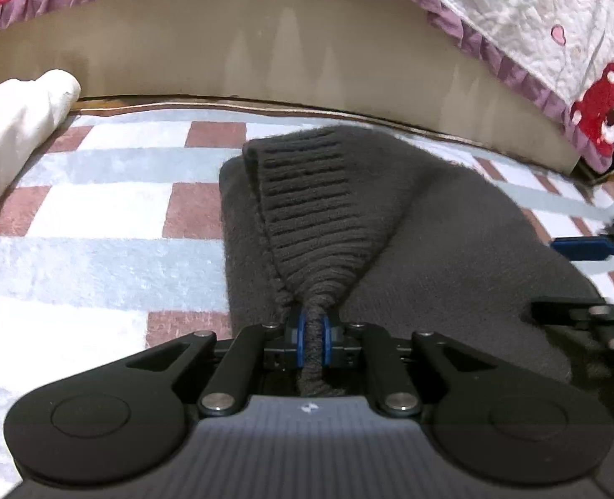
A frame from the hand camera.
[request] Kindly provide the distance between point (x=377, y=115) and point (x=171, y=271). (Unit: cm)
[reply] About 40.4 centimeters
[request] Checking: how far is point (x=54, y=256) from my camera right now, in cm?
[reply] About 18.1 centimeters
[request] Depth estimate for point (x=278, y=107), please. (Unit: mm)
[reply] About 418 millimeters
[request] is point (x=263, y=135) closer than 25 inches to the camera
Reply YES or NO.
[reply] YES
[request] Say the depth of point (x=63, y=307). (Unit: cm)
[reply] About 16.0 centimeters
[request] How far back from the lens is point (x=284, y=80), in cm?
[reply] About 40.8 centimeters
